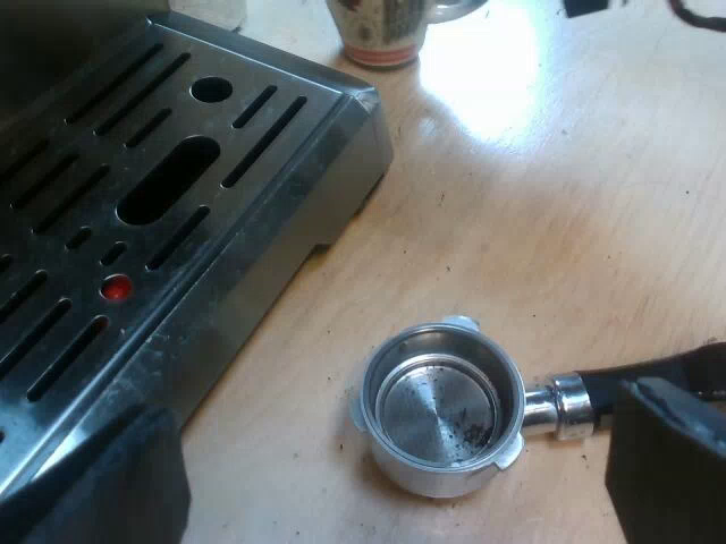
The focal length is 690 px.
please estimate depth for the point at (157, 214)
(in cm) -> That's 28.0 cm.
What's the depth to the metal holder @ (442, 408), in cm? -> 26.4 cm.
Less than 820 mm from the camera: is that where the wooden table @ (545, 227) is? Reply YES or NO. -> YES
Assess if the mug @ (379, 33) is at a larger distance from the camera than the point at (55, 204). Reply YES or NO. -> YES
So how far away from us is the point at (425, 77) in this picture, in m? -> Around 0.426 m.
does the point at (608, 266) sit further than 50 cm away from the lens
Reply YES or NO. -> NO
